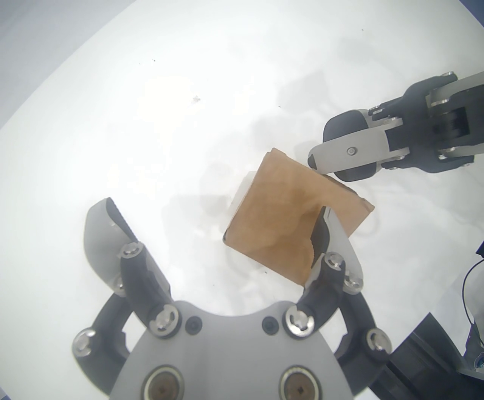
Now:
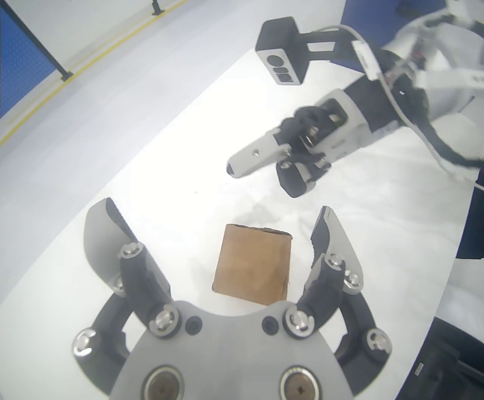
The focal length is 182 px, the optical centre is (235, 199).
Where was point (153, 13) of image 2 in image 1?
out of view
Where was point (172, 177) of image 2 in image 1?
[162, 68]
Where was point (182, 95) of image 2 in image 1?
out of view
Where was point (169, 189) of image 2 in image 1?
[156, 86]
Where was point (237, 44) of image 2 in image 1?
out of view
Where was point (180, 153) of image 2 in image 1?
[179, 32]
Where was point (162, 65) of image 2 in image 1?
out of view
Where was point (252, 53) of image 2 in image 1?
out of view
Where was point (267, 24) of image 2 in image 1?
out of view
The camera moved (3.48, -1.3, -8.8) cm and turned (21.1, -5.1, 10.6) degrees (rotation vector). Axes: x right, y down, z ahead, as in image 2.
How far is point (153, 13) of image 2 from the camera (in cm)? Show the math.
Match in image 1: out of view, so can't triangulate
Depth by eye: about 224.2 cm
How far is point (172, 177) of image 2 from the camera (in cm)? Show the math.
Match in image 1: (162, 68)
Lens distortion: too large to triangulate
Depth by eye: about 37.5 cm
